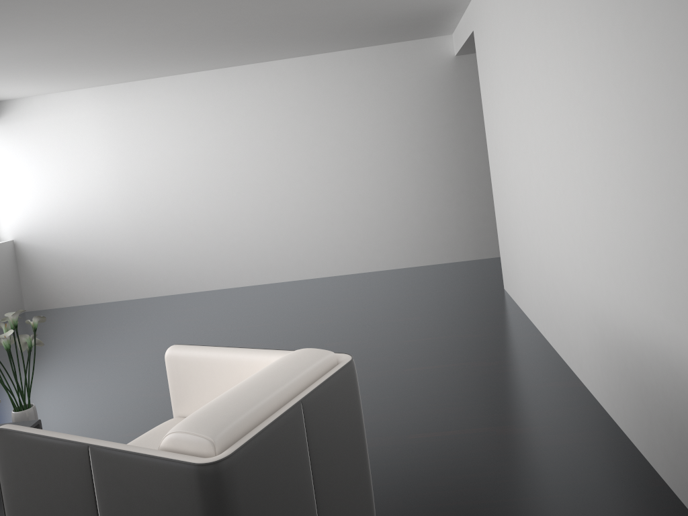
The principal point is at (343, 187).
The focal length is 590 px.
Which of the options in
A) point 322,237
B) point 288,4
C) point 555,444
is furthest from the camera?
point 322,237

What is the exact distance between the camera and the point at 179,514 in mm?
1449

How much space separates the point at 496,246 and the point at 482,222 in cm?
31

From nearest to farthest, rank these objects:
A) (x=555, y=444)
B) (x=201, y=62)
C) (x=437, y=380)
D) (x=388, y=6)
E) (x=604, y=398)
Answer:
(x=555, y=444)
(x=604, y=398)
(x=437, y=380)
(x=388, y=6)
(x=201, y=62)

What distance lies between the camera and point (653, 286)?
2060 millimetres

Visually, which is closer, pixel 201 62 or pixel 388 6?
pixel 388 6

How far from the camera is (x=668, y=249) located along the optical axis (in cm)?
190

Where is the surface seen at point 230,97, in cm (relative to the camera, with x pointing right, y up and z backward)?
(-128, 101, -670)

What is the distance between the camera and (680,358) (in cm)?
192

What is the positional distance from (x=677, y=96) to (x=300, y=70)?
5.21 meters

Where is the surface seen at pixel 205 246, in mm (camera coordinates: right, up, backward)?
(-1593, -691, -6826)

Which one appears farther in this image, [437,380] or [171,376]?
[437,380]

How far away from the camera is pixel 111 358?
15.3 feet

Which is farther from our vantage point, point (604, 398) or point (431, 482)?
point (604, 398)

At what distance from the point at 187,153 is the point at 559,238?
4.69m

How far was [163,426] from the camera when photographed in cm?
232

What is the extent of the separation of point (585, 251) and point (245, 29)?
335 cm

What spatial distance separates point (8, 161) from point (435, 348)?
562cm

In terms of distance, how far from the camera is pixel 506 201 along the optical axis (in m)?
4.56

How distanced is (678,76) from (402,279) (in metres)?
4.58

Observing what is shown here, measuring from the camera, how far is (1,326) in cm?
302

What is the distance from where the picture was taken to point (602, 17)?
7.24ft

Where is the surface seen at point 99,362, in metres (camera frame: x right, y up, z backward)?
(-1.90, -1.36, -4.60)
